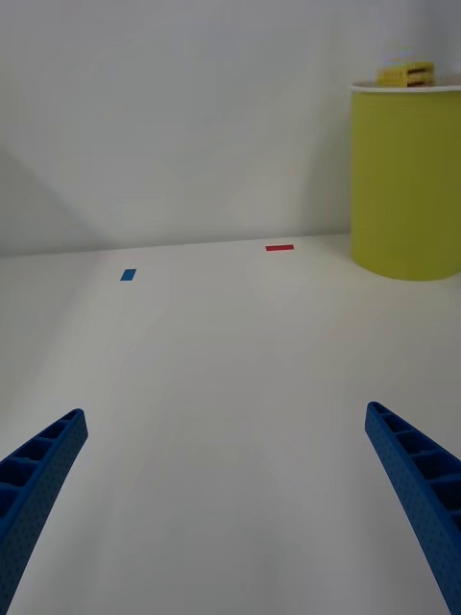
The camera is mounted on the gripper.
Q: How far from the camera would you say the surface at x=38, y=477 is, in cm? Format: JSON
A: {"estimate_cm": 12.1}
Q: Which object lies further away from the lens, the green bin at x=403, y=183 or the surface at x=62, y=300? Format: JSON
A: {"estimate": "surface at x=62, y=300"}
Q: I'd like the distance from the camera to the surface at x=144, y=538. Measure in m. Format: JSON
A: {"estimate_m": 0.251}
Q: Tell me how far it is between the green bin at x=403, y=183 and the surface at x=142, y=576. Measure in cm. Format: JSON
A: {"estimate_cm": 45.4}
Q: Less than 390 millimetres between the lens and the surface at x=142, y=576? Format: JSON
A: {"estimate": true}
